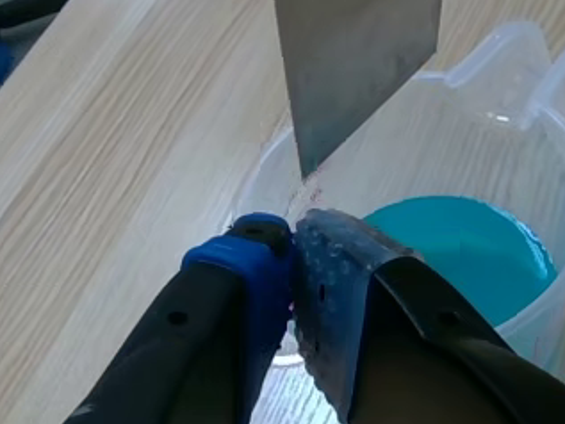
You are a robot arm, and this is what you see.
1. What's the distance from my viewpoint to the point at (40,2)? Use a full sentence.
The distance from the camera to the point at (40,2) is 66.8 in.
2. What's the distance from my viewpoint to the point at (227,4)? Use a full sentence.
The distance from the camera to the point at (227,4) is 16.0 in.
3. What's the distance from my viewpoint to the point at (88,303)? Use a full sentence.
The distance from the camera to the point at (88,303) is 12.2 in.
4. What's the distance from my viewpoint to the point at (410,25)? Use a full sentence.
The distance from the camera to the point at (410,25) is 5.6 in.
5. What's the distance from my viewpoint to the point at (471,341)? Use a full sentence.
The distance from the camera to the point at (471,341) is 3.4 in.
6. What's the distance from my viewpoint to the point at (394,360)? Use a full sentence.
The distance from the camera to the point at (394,360) is 3.7 in.
